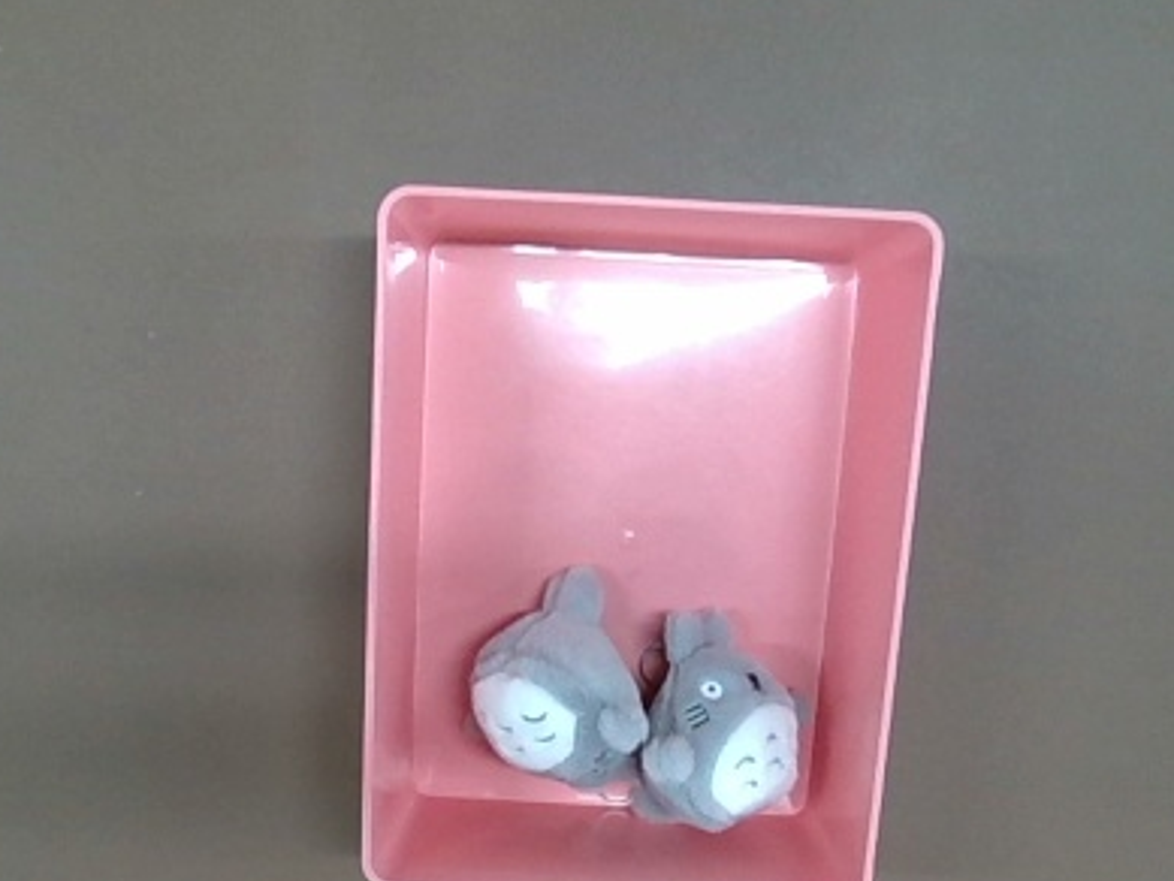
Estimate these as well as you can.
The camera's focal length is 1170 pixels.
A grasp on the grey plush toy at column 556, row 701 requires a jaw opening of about 7.8 cm.
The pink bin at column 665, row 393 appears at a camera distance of 60.4 cm.
